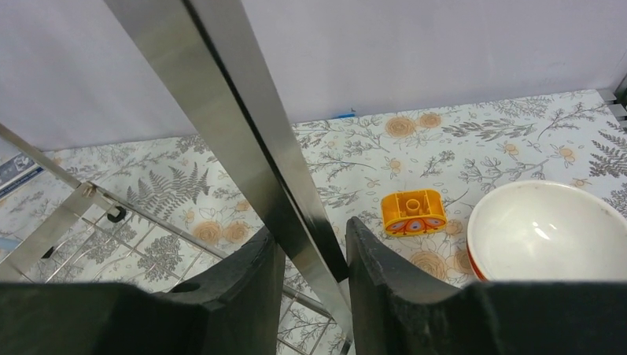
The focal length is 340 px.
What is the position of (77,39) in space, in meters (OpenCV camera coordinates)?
(-0.292, -0.171, 0.423)

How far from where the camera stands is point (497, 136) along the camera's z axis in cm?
42.2

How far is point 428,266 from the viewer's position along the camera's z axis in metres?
0.341

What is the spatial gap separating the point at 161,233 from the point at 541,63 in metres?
0.527

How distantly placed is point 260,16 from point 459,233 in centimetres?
32.7

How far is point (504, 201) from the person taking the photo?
293mm

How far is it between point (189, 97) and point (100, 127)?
1.896 feet

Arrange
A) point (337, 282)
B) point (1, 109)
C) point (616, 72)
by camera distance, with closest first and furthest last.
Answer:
1. point (337, 282)
2. point (616, 72)
3. point (1, 109)

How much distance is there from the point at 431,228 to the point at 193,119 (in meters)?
0.320

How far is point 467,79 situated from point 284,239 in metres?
0.425

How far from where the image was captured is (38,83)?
480mm

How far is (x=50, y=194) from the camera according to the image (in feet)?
1.731

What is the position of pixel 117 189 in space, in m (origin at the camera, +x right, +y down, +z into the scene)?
(-0.290, 0.018, 0.503)

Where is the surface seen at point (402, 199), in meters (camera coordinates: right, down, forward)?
(0.092, 0.023, 0.351)

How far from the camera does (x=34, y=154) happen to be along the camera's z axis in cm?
36.2

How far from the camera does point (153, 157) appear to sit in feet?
1.738

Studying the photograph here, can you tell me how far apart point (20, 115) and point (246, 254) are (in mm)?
626

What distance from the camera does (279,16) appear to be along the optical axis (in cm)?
39.1

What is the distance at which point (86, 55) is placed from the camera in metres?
0.442

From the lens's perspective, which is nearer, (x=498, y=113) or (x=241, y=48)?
(x=241, y=48)

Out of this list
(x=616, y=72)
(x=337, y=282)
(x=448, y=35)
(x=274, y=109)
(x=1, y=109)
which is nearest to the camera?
(x=274, y=109)

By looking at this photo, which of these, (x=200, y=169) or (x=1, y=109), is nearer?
(x=200, y=169)

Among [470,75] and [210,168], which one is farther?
[210,168]
